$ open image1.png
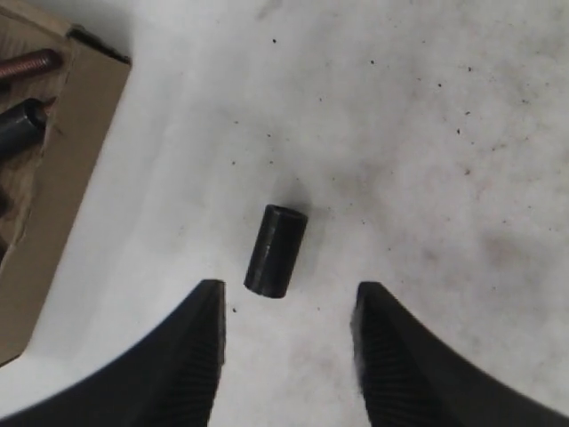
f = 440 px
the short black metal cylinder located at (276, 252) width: 0.7in
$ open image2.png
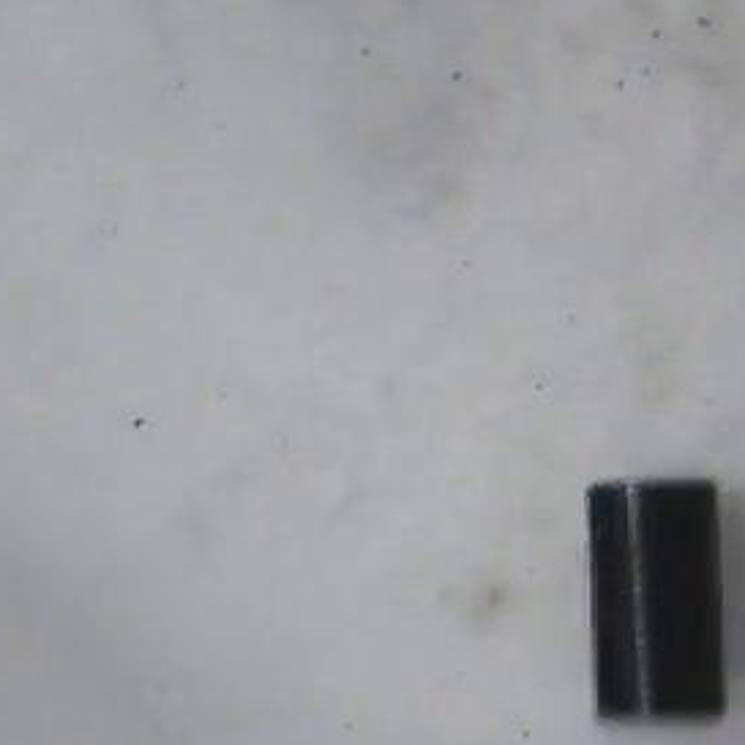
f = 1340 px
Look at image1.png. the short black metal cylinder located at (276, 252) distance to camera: 6.8in
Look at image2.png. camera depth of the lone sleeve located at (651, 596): 7.2in
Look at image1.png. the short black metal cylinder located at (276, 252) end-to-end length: 1.4in
